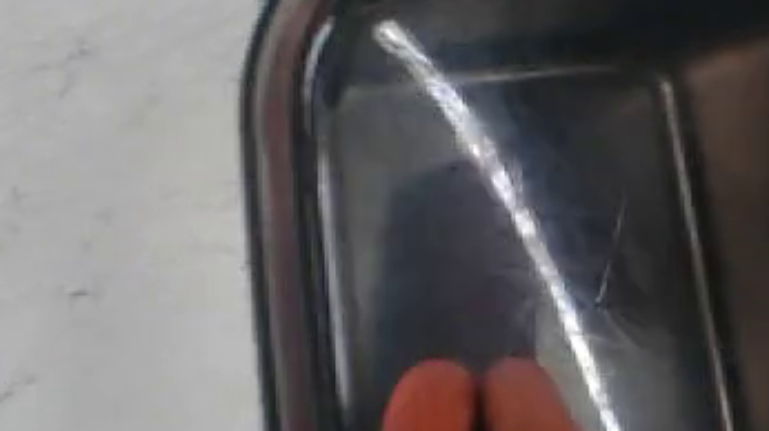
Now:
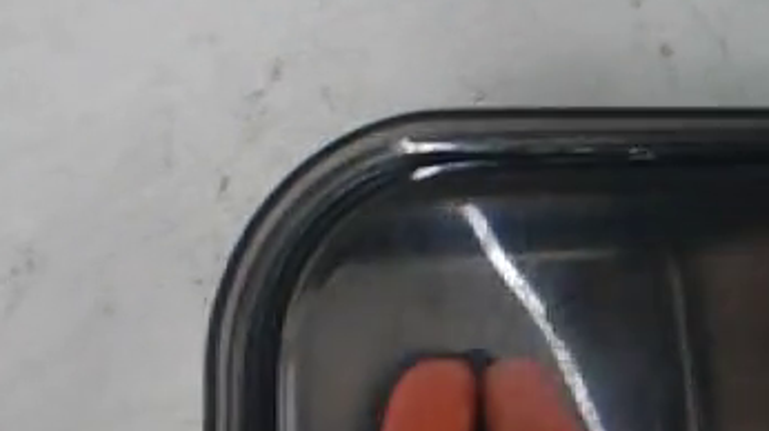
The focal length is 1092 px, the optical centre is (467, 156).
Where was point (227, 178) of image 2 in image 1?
out of view
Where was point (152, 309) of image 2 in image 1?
[192, 104]
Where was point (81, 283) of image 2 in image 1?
[127, 75]
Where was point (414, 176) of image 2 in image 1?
out of view
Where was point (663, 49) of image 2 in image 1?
out of view
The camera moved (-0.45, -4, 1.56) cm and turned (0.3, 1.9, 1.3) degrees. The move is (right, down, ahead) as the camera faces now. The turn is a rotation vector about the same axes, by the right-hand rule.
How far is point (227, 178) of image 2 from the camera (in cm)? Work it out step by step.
In image 1: out of view, so can't triangulate
Depth ≈ 23.5 cm
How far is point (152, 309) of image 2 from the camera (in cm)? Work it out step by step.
In image 1: (192, 104)
Lens distortion: small
Without the rotation = (192, 104) rotated by (-0.3, -1.9, -1.3) degrees = (152, 116)
Disparity in y = 116 - 309 = -193 px
Pixels from centre = 116 - 156 = -40 px
Depth = (focal length × move down - pixels from centre × move ahead) / disparity = (1092 × (-4) - (-40) × 1.56) / (-193) = (-4368 - (-62.4)) / (-193) = -4305.6 / (-193) = 22.3 cm
